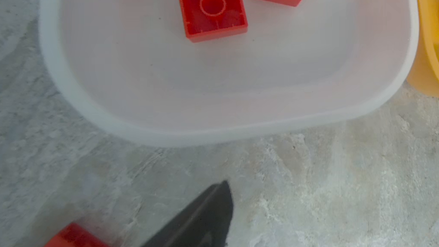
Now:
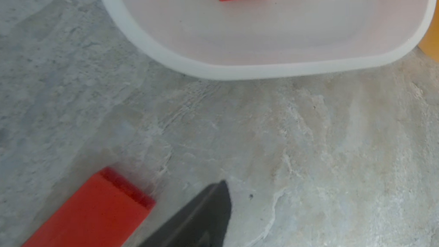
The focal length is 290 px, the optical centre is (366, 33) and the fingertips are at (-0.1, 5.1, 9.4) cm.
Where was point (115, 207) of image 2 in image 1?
out of view
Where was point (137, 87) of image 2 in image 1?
[105, 136]
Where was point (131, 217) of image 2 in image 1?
out of view
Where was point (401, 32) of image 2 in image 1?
[382, 75]
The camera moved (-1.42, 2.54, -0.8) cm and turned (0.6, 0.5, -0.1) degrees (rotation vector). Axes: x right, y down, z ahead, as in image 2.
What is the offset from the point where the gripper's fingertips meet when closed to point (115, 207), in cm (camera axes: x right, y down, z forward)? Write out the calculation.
In image 1: out of view, so can't triangulate
Estimated depth ≈ 14.1 cm
Right of the camera ≈ -12.3 cm
Down from the camera ≈ 7.9 cm
Offset = (right, down, depth) - fingertips = (-12.3, 7.9, 14.1) - (-0.1, 5.1, 9.4) = (-12.2, 2.8, 4.7) cm
Would closing now pinch that exact spot? no
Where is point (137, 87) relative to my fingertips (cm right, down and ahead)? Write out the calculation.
In image 1: (105, 136)
Lens distortion: small
Without the rotation = (105, 136) rotated by (-0.6, -0.5, 0.1) degrees = (99, 140)
Disparity in y = 140 - 87 = 53 px
Pixels from centre = 140 - 33 = 107 px
Depth = (focal length · move down - pixels from centre · move ahead) / disparity = (290 · 2.54 - 107 · (-0.8)) / 53 = (736.6 - (-85.6)) / 53 = 822.2 / 53 = 15.5 cm
Right of the camera ≈ -12.3 cm
Down from the camera ≈ 2.7 cm
Offset = (right, down, depth) - fingertips = (-12.3, 2.7, 15.5) - (-0.1, 5.1, 9.4) = (-12.2, -2.4, 6.1) cm
Would closing now pinch that exact spot? no
